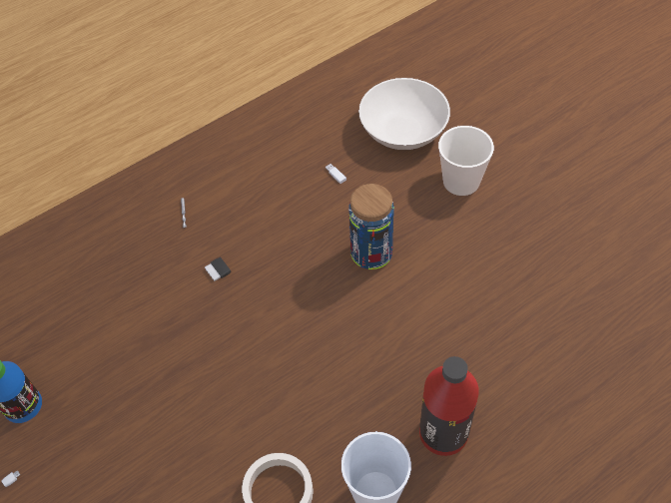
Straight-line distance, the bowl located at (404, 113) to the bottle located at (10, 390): 0.8 meters.
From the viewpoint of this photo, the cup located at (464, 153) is 1.4 meters away.
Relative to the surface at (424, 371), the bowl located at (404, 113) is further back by 0.3 meters.
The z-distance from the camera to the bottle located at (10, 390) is 1.2 meters.
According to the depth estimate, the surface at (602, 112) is 1.5 meters from the camera.
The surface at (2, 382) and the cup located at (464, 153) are 0.8 meters apart.
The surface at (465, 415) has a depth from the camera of 1.1 meters.
